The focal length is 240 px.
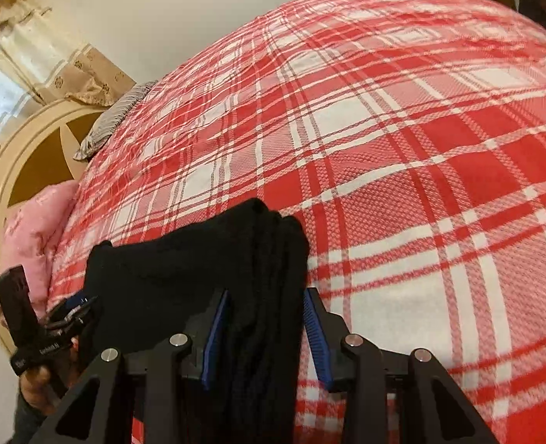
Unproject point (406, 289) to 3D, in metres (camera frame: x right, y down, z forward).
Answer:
(0.054, 0.027, 0.082)

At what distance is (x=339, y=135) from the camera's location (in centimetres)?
16.1

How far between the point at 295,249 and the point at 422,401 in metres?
0.10

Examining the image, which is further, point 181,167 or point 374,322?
point 181,167

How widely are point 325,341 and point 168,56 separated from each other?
231.3cm

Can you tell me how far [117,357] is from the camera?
2.24 inches

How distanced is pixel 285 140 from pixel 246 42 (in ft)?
1.95

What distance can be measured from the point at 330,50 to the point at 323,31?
117 mm

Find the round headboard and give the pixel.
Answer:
(30, 152)

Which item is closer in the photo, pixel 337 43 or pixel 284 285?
pixel 284 285

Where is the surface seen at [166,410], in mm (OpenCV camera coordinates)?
(-26, 47, 40)

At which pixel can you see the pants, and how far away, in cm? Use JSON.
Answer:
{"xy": [170, 276], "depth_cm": 15.8}

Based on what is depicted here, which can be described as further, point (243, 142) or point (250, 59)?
point (250, 59)

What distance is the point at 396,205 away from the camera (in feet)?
0.34

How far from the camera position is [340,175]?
0.14 metres

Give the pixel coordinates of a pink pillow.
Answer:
[30,237]

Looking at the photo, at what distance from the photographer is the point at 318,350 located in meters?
0.07

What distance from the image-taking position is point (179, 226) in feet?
0.75

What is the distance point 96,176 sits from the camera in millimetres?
612

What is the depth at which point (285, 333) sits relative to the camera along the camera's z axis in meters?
0.10
